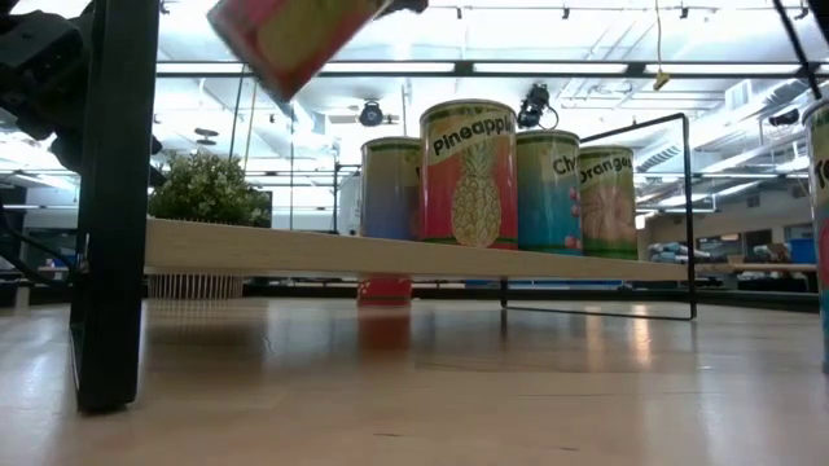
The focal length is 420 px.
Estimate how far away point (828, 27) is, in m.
0.367
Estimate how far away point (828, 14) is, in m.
0.363
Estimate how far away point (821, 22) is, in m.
0.369
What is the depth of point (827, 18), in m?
0.365
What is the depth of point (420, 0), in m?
0.338
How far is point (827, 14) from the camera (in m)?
0.364
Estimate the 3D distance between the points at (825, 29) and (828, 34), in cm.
0.5
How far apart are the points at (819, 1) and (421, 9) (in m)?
0.344
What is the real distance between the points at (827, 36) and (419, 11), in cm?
35.9
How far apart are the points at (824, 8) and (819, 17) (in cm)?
0.8
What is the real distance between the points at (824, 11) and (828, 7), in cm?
0.4
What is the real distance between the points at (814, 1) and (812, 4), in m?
0.002
